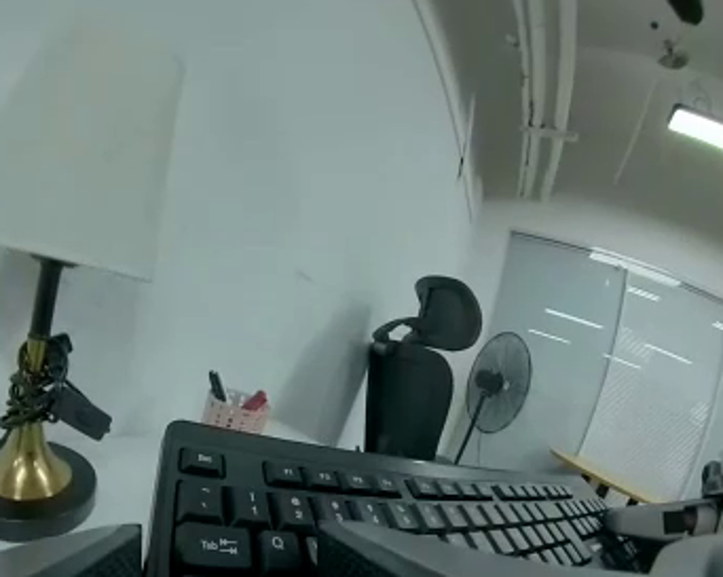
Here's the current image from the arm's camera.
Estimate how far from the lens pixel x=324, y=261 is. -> Somewhere near 71.8 centimeters.
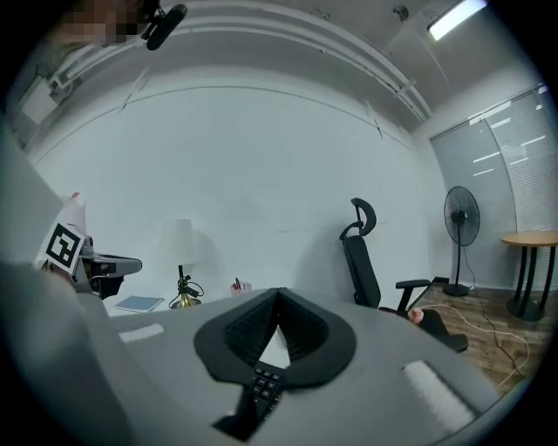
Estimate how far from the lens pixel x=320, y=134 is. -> Somewhere near 85.4 centimeters.
